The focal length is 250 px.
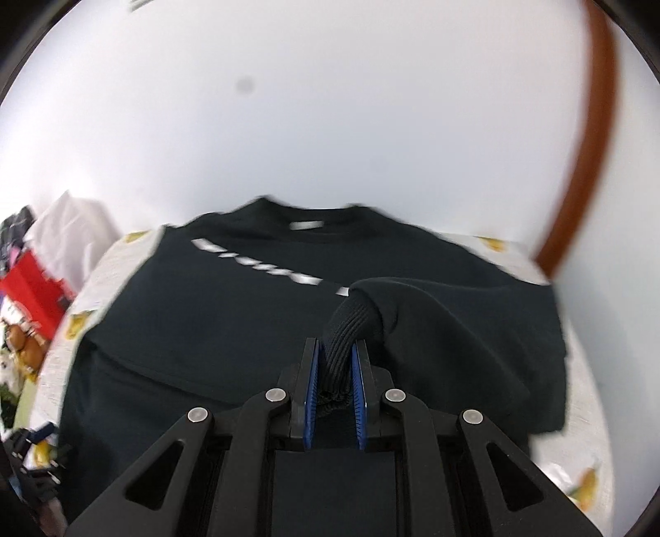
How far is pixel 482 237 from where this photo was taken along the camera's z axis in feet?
1.46

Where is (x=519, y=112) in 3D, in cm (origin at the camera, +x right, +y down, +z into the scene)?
(31.8, -28.9, 26.7)

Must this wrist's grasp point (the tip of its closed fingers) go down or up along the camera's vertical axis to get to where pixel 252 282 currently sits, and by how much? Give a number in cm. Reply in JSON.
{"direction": "up", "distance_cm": 3.6}

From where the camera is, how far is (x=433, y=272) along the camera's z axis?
1.146ft

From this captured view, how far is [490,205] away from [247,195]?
438 millimetres

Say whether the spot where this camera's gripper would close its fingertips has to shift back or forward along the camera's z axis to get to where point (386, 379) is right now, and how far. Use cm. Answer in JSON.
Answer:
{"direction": "back", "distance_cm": 4.1}

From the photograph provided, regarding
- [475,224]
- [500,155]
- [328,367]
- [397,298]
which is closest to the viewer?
[328,367]

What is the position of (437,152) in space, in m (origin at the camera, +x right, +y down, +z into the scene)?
(0.165, -0.205, 0.338)

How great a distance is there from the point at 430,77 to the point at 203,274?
1.416ft

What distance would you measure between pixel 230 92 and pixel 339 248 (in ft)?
0.96

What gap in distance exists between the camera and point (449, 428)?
6.3 cm

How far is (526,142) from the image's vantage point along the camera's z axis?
30.2cm

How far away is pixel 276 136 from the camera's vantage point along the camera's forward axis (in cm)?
31.9

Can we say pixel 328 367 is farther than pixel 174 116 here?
No

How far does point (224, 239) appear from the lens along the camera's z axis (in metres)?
0.37

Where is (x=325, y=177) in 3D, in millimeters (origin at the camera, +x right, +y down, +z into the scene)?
(-13, -162, 370)

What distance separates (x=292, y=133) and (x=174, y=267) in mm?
262

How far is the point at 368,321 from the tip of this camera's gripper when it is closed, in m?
0.02

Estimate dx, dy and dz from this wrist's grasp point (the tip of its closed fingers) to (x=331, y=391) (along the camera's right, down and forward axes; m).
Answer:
(-0.002, 0.014, -0.019)

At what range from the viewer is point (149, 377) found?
205 millimetres

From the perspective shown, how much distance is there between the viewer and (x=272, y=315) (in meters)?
0.28

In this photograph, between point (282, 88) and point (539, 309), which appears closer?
point (539, 309)

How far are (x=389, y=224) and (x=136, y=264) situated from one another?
1.463 ft

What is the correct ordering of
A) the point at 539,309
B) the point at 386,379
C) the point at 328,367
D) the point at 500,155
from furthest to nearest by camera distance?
the point at 500,155
the point at 539,309
the point at 328,367
the point at 386,379

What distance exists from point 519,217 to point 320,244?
0.41 meters

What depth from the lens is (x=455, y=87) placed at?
26.0 cm

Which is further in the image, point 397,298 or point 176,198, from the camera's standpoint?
point 176,198
